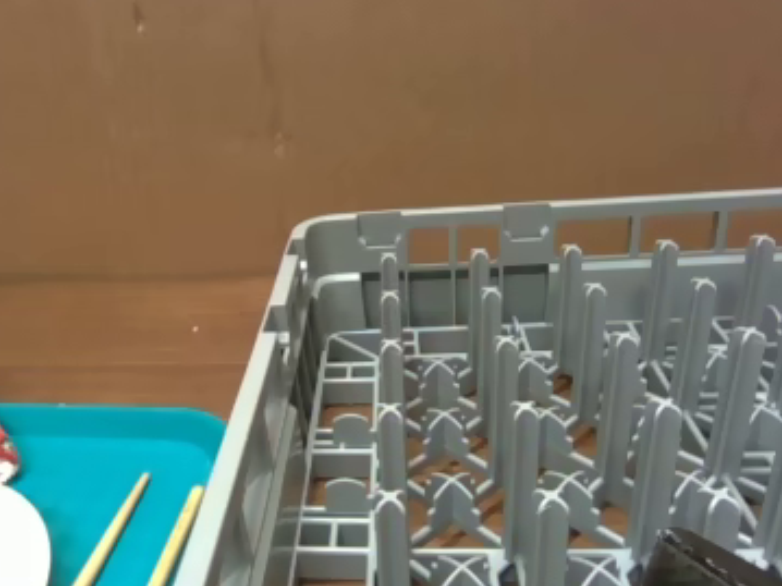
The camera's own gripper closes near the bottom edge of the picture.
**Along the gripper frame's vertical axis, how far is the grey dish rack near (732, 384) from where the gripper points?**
9.2 centimeters down

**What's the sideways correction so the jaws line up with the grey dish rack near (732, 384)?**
19.1 centimeters right

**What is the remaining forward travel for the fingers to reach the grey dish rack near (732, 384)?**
roughly 20.1 centimeters

